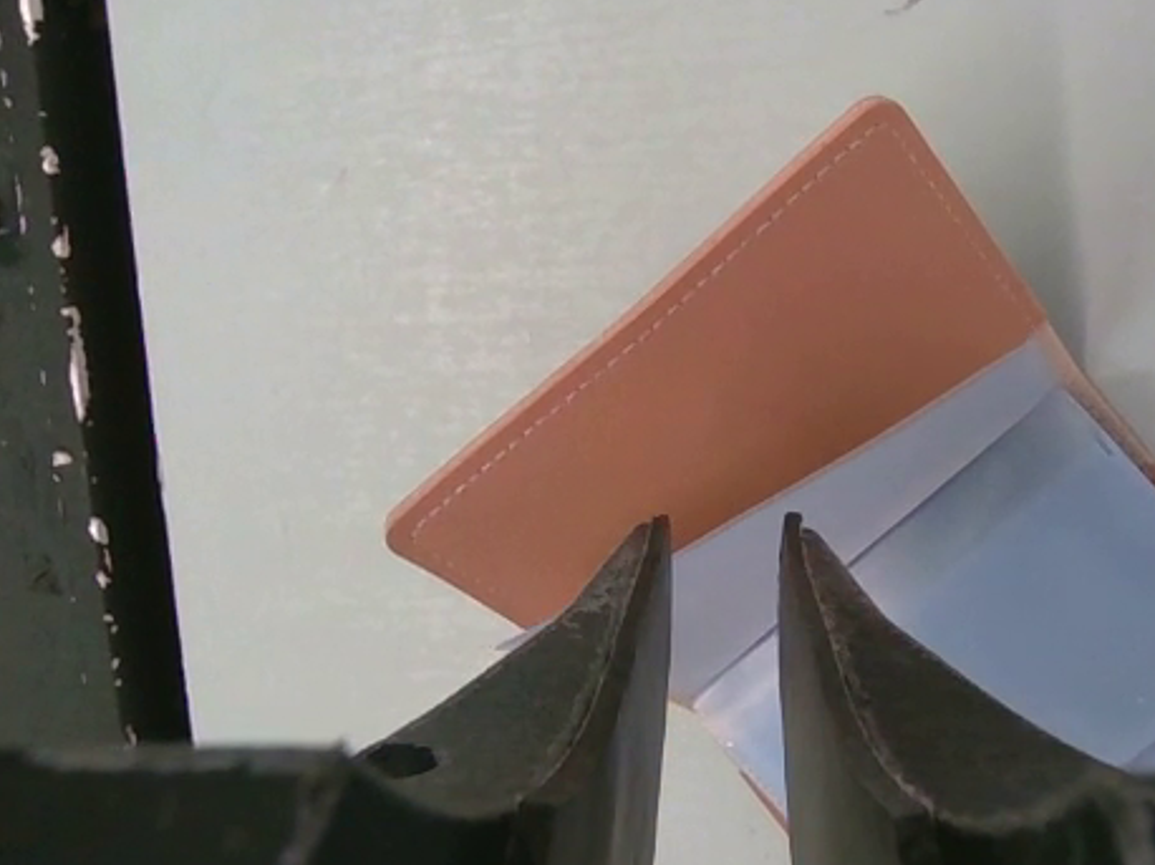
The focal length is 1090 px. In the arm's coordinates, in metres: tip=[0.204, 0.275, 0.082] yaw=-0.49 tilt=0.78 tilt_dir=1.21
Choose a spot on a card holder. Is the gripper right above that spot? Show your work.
Card holder: at (838, 379)
Going straight down, the gripper lands at: (748, 503)
Gap right in the picture ≈ 0.015 m
Gap up in the picture ≈ 0.021 m
Picture right, in the arm's axes = (cos(yaw), sin(yaw)) = (cos(-0.49), sin(-0.49)) = (0.882, -0.471)
Picture up, in the arm's axes = (-sin(yaw), cos(yaw)) = (0.471, 0.882)
Move = gap right × picture right + gap up × picture up = 0.015 × (0.882, -0.471) + 0.021 × (0.471, 0.882) = (0.023, 0.011) m
Goal = tip + move = (0.204, 0.275) + (0.023, 0.011) = (0.227, 0.286) m
Distance to move = √(0.023² + 0.011²) = 0.025 m
Lined up (within 0.02 m)? 0.025 ≥ 0.02, so no
